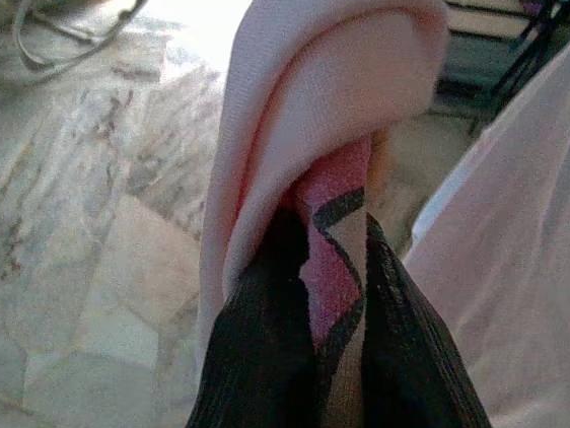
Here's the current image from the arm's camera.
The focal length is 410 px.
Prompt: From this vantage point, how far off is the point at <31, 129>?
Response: 108cm

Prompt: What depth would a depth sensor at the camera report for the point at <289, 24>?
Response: 7cm

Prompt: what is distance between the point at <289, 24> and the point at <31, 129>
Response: 123cm

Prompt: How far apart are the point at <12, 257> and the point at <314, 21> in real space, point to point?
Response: 98cm

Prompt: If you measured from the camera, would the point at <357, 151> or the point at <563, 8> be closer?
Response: The point at <357, 151>

